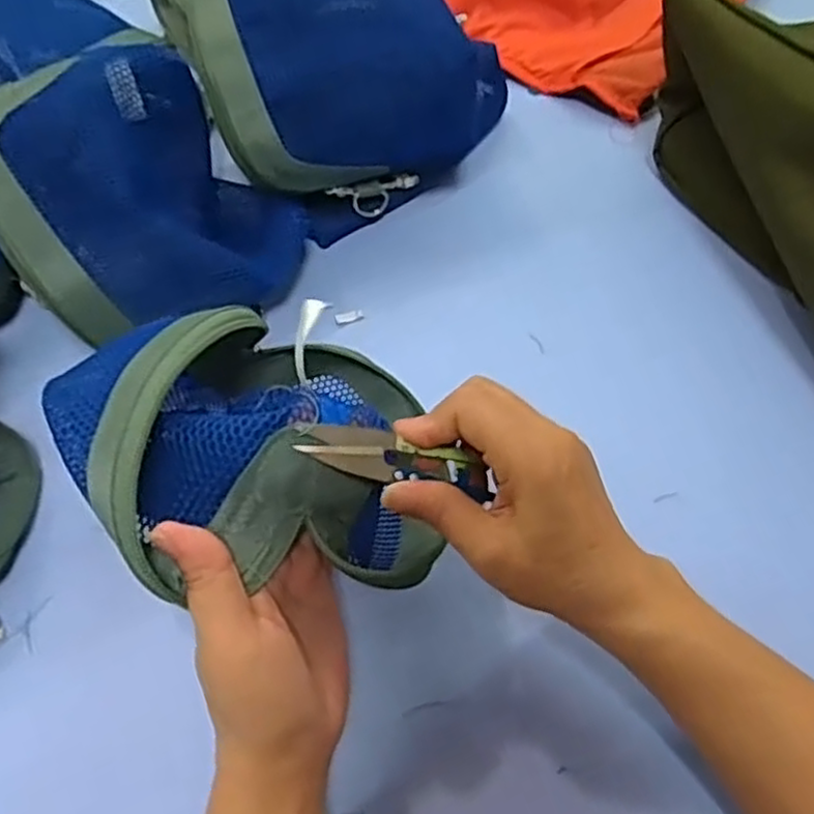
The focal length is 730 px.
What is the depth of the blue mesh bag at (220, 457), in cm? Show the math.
Opposite edges: (42, 408), (421, 408)
Real size: about 16.9 cm
Size in the image = 421 - 42 = 379 px
Distance = focal length * real size / size in the image = 730 * 16.9 / 379 = 32.6 cm
